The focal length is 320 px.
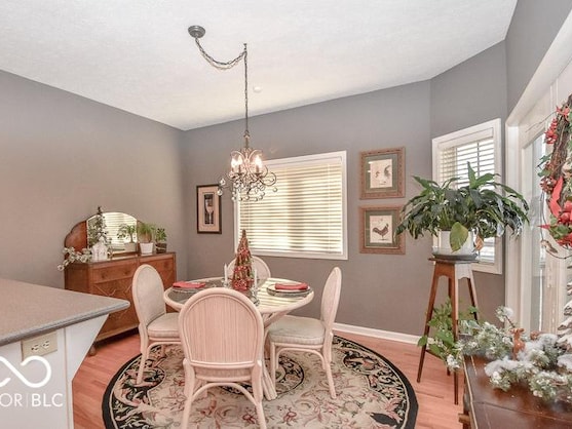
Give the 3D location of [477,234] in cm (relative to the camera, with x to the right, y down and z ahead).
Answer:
(141, 15, 245)

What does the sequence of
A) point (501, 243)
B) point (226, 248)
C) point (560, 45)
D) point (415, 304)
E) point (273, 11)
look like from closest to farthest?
point (560, 45) → point (273, 11) → point (501, 243) → point (415, 304) → point (226, 248)

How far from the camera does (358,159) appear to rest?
3.84 m

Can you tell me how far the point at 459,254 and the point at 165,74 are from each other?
310 centimetres

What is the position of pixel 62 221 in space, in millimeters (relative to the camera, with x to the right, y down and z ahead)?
(-2483, 74, 3436)

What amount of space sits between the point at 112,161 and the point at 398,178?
349 centimetres

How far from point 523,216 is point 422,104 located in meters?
1.75

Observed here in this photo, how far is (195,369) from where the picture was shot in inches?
77.6

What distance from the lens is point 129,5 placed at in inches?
82.6

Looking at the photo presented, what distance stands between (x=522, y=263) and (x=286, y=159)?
9.01ft

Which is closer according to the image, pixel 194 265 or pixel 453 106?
pixel 453 106

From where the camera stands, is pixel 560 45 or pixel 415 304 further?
pixel 415 304

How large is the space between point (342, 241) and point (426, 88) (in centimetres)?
191

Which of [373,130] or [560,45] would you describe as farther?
[373,130]

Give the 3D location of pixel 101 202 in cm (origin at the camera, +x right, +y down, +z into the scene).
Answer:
(-228, -14, 383)

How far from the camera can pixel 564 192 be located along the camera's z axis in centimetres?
105

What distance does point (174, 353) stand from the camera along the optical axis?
3.30 metres

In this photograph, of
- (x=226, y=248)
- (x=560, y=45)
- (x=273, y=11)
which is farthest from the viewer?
(x=226, y=248)

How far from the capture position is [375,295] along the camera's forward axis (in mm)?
3756

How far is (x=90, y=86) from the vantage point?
11.0 feet

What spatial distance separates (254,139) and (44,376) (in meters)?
3.74

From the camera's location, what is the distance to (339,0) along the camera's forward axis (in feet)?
7.09

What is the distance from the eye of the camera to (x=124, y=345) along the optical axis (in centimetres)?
350
